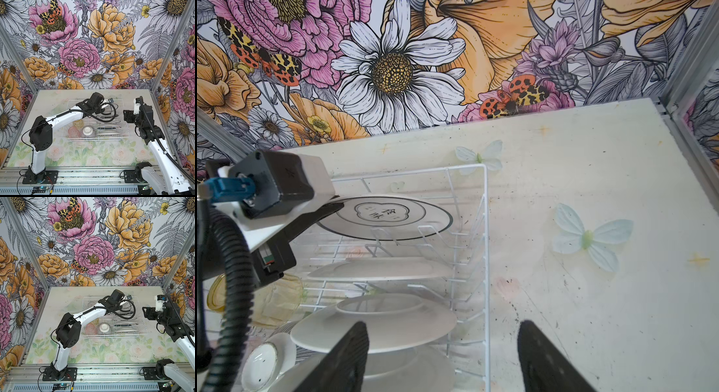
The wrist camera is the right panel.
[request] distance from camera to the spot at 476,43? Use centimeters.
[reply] Depth: 43.9 cm.
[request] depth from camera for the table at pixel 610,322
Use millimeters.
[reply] Its depth is about 276 mm.
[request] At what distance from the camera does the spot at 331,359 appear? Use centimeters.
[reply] 6.5 cm from the camera.
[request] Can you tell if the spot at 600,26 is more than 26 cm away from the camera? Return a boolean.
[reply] true
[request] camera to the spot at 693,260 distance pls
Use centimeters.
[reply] Around 30.2 cm.
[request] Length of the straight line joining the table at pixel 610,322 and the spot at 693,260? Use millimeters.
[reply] Roughly 136 mm in a straight line.
